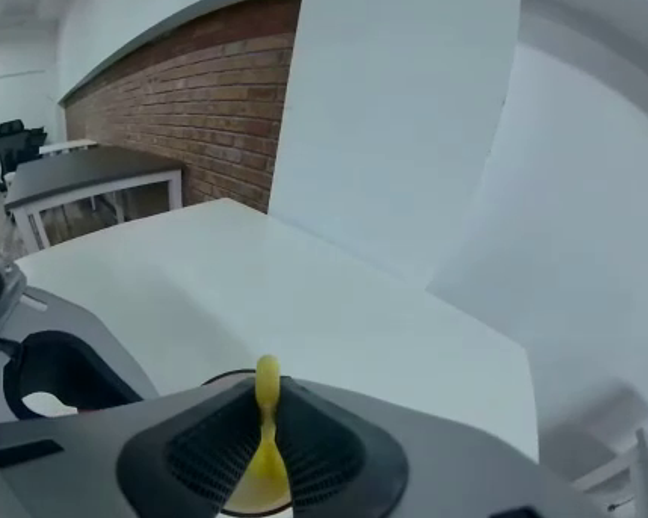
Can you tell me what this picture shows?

A grey and black gripper with a yellow object at its center is held in front of a white tabletop, with white and brick walls and a dark-topped table beyond.

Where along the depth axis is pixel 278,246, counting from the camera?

42.9 cm.

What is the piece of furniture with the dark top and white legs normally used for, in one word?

Working

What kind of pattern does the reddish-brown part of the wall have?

It has rows of rectangular bricks separated by thin mortar lines.

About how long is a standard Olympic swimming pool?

An Olympic swimming pool is 50 metres long.

